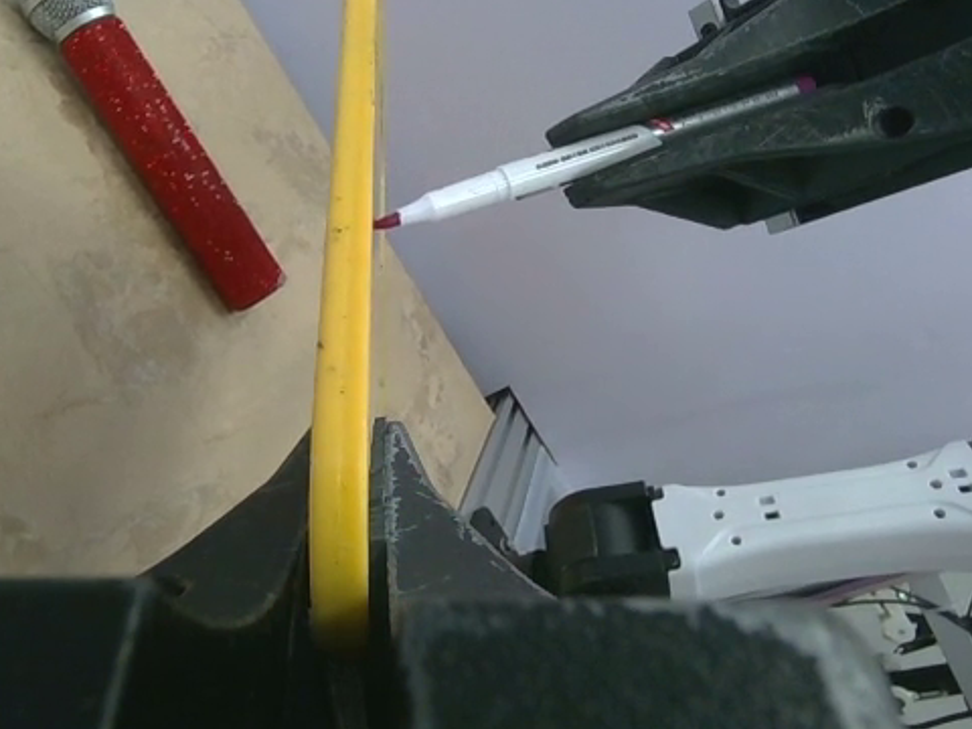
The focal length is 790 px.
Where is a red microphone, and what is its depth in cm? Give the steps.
Location: (67, 5)
Edge pixels: (119, 147), (177, 107)
Size in pixels = √((177 - 119)² + (147 - 107)²) = 70 px
Physical size ≈ 4.1 cm
Depth = focal length · physical size / size in pixels = 790 · 4.1 / 70 = 46.3 cm
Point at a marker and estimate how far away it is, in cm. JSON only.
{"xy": [541, 173], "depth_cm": 20.5}
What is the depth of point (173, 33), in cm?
58.6
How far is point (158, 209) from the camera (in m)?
0.477
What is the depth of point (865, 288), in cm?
68.4
